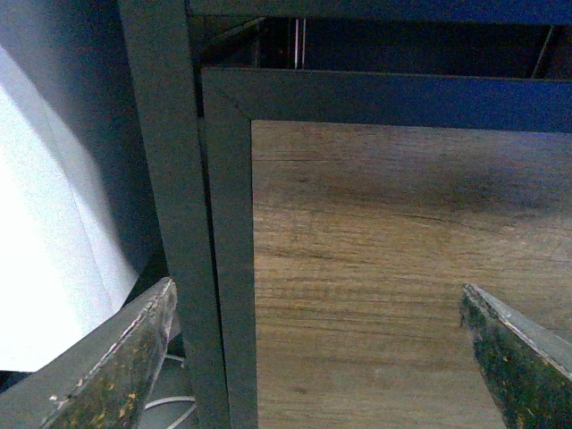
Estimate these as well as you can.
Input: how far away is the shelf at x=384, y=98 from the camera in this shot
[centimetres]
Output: 19.0
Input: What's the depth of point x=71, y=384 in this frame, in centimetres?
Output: 6.2
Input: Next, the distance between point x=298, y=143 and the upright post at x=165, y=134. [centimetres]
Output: 7.9
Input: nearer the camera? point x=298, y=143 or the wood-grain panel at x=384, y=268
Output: point x=298, y=143
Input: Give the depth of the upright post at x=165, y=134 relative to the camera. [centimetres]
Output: 21.2
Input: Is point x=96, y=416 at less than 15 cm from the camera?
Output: Yes.
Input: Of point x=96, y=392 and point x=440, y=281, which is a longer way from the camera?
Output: point x=440, y=281
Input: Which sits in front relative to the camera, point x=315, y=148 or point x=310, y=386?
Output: point x=315, y=148
